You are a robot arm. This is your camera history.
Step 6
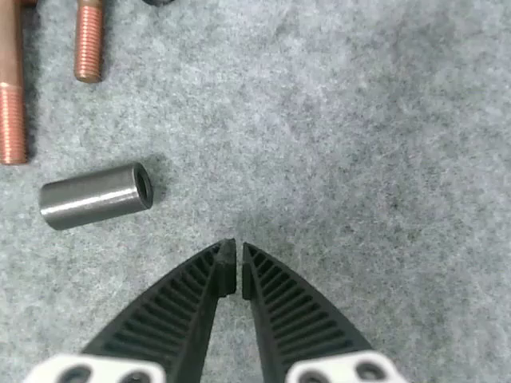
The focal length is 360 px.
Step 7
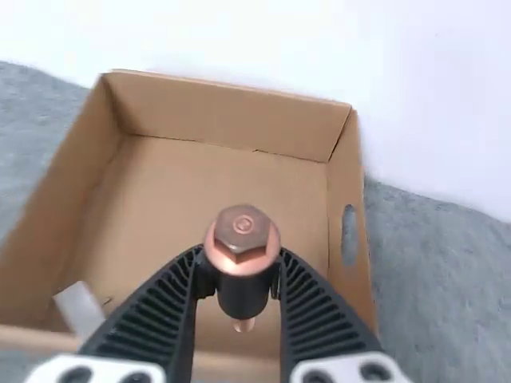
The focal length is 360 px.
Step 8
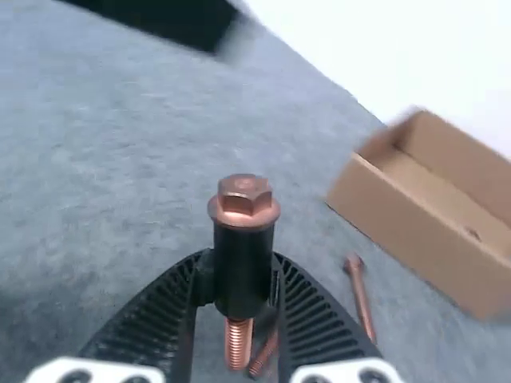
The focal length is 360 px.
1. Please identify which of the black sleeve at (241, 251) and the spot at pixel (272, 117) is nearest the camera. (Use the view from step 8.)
The black sleeve at (241, 251)
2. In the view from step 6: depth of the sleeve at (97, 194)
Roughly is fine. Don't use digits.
One hundred twenty-five millimetres
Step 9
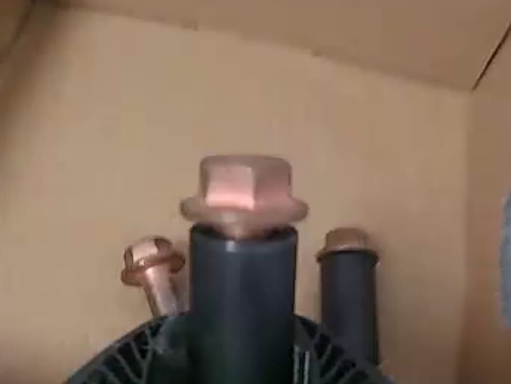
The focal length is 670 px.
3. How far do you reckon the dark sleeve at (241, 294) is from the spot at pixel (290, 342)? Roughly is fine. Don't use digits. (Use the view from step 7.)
Thirty-two millimetres
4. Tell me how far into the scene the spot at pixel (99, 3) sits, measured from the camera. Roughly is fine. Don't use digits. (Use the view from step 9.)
Two hundred seventy millimetres
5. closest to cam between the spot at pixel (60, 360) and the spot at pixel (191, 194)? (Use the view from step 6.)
The spot at pixel (60, 360)
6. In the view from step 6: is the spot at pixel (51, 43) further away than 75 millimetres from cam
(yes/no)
Yes
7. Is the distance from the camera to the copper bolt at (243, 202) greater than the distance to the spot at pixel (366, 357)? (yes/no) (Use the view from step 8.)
Yes
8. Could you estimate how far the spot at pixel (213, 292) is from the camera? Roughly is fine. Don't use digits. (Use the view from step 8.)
One hundred twenty-one millimetres
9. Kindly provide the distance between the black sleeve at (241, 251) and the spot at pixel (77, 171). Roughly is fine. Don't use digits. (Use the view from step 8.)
Two hundred fifty-eight millimetres
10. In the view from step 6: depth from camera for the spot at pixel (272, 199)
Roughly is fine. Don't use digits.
One hundred thirty-nine millimetres
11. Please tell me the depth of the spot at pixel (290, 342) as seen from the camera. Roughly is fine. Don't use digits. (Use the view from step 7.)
Eighty-seven millimetres
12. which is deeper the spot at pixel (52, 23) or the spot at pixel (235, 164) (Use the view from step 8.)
The spot at pixel (52, 23)
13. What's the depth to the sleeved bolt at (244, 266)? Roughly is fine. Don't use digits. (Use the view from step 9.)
One hundred eight millimetres
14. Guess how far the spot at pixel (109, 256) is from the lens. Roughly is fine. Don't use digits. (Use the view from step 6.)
One hundred thirty-eight millimetres
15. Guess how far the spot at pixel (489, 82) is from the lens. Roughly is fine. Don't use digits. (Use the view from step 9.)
Two hundred fifty-five millimetres
